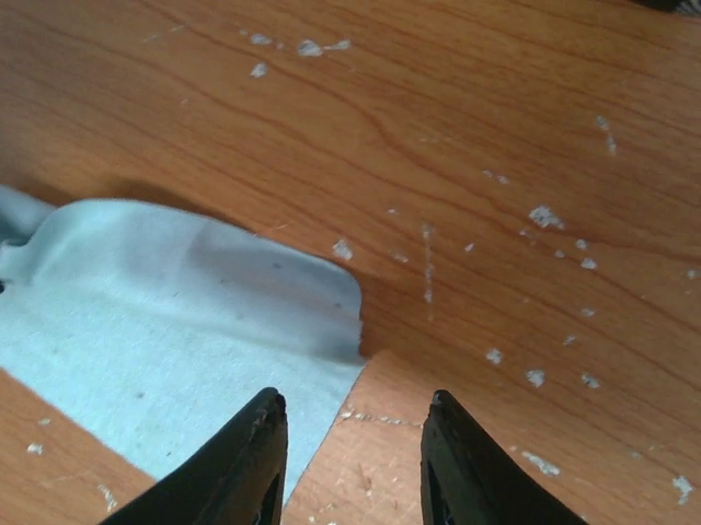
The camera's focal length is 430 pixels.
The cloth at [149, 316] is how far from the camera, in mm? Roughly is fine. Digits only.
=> 140
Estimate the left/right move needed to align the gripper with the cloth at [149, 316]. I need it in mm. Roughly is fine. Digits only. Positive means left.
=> +68
